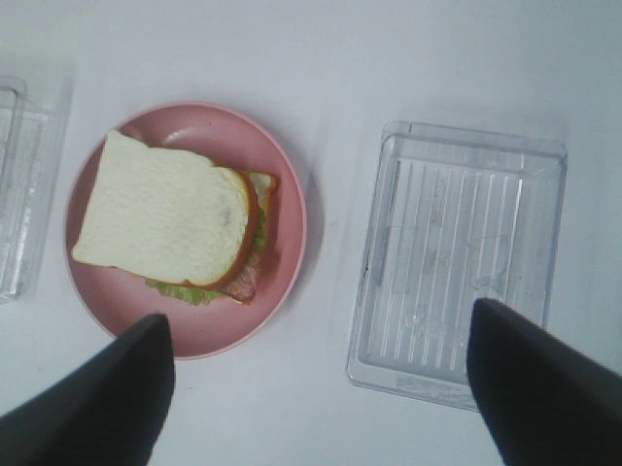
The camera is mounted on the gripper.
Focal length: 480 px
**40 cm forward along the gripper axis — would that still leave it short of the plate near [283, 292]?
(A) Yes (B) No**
(B) No

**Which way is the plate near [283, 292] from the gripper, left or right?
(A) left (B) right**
(A) left

